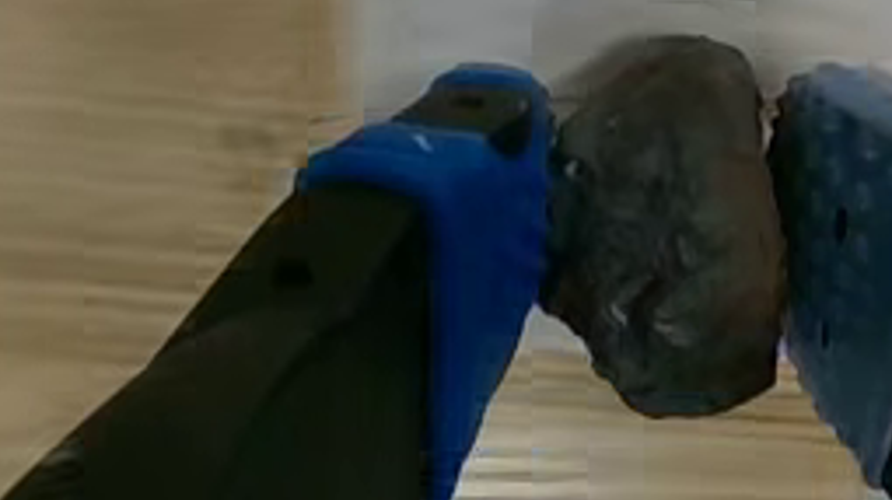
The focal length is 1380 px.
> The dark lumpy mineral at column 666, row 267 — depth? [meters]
0.127 meters
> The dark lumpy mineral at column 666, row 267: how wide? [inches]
0.9 inches
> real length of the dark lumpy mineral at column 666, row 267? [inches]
1.4 inches
